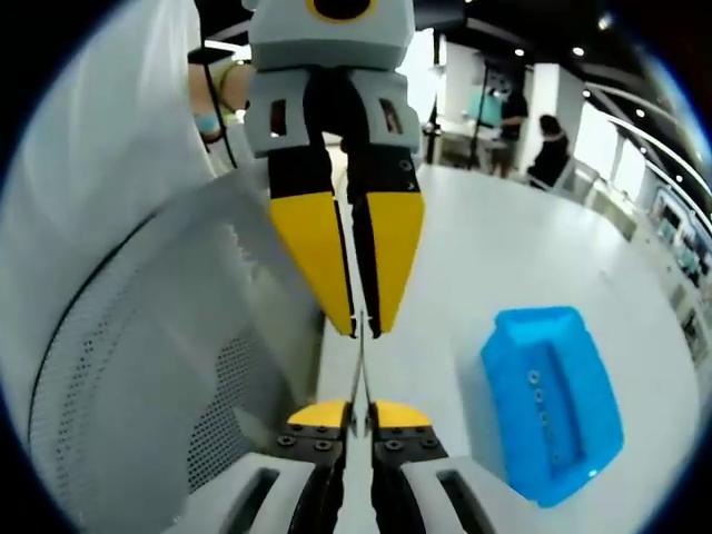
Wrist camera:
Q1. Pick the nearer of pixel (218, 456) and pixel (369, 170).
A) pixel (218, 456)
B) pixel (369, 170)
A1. B

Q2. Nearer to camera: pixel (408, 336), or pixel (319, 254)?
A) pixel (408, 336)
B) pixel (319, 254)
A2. B

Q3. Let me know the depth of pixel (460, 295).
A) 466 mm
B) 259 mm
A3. B

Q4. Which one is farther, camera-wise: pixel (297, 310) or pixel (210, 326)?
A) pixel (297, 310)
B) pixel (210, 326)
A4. A

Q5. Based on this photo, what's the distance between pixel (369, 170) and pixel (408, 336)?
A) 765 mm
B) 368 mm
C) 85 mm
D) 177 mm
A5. D

